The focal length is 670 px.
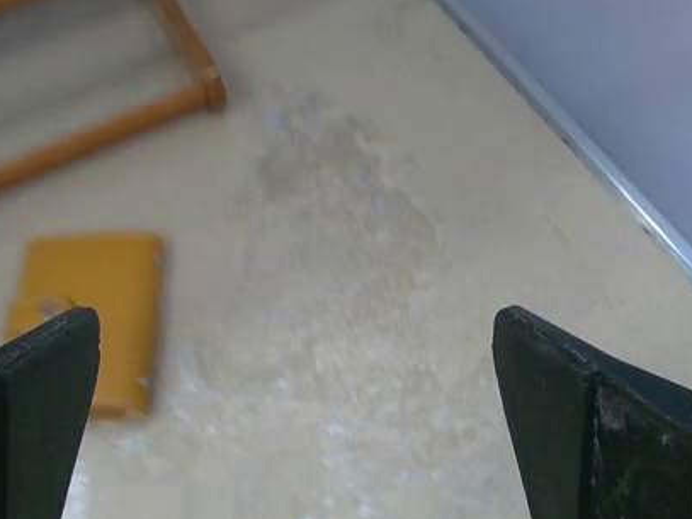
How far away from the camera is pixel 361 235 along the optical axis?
1.299 feet

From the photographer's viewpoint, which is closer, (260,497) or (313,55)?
(260,497)

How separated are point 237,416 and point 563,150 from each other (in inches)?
10.12

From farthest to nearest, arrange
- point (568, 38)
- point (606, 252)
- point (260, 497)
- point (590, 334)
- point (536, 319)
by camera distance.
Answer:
point (568, 38) > point (606, 252) > point (590, 334) > point (260, 497) > point (536, 319)

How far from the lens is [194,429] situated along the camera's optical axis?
1.110 feet

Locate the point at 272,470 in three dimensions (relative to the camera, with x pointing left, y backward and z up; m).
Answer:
(0.036, -0.329, -0.104)

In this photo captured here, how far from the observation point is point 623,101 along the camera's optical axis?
0.431 m

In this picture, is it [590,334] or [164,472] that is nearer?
[164,472]

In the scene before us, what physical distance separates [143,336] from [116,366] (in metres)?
0.022

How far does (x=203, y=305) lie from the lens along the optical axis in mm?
373

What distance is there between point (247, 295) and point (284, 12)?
235 millimetres

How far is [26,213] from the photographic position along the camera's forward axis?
0.404m

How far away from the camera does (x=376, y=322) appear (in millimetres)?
369

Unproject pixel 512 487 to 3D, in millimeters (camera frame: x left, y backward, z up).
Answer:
(-79, -326, -109)

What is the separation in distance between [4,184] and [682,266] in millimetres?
406

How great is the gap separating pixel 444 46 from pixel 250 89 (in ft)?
0.458

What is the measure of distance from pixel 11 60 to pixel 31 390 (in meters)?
0.440

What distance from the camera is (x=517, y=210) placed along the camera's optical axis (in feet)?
1.328

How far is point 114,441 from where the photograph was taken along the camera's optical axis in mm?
335

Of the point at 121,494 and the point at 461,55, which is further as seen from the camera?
the point at 461,55

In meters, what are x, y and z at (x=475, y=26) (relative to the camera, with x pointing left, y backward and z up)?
(-0.095, -0.498, 0.172)

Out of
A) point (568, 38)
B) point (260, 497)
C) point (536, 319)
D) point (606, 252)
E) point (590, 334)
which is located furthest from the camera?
point (568, 38)

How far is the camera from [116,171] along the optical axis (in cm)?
42.0
